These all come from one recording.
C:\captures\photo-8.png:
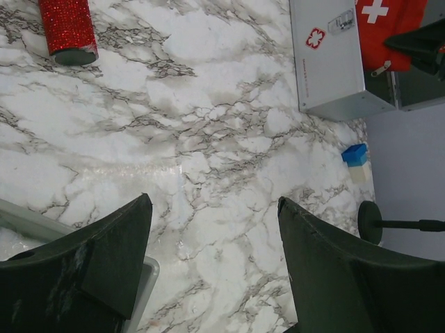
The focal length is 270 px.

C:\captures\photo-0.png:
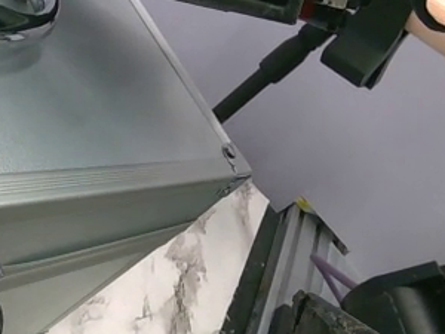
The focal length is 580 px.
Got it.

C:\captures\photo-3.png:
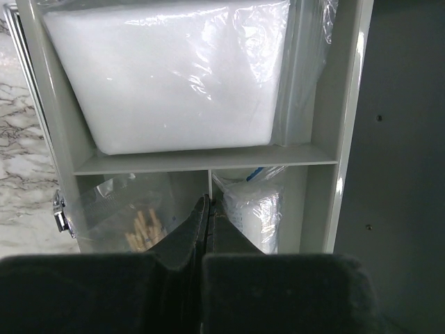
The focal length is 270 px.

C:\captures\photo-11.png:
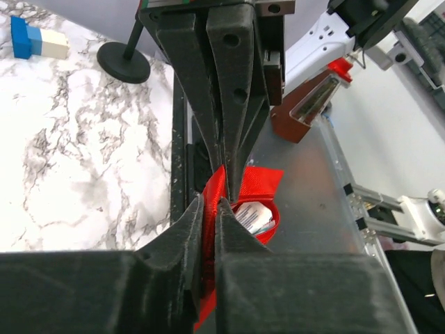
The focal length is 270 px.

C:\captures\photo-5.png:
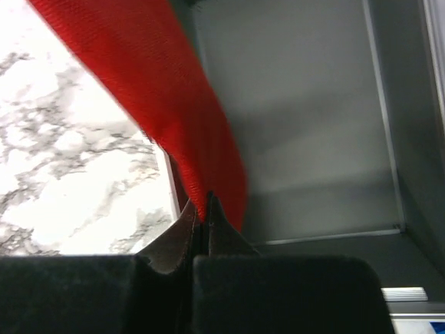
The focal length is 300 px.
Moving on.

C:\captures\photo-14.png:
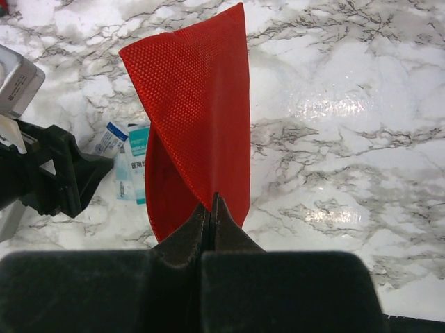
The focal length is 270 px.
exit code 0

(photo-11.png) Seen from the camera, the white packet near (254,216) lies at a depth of 247 mm.
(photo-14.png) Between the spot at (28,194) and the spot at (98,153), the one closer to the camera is the spot at (28,194).
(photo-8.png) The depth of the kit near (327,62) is 470 mm.
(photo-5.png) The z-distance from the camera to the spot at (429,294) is 170 mm.
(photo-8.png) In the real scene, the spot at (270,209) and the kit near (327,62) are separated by 275 mm, point to point.
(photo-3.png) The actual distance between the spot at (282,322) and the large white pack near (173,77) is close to 110 mm.
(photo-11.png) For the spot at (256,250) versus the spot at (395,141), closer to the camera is the spot at (256,250).
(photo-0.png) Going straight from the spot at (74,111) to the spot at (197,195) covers 63 mm.
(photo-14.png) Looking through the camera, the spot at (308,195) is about 312 mm away.
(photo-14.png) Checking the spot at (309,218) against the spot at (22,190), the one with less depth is the spot at (22,190).
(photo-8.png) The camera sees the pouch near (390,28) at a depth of 418 mm.
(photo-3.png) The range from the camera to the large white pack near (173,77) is 119 mm.
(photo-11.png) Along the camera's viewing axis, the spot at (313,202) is 684 mm out.
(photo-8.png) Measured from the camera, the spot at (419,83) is 508 mm away.
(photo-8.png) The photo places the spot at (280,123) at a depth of 465 mm.
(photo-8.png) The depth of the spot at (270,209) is 424 mm.
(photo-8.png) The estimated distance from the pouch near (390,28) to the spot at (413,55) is 57 mm.
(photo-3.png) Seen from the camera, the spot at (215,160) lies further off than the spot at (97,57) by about 26 mm.
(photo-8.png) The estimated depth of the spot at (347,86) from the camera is 442 mm.
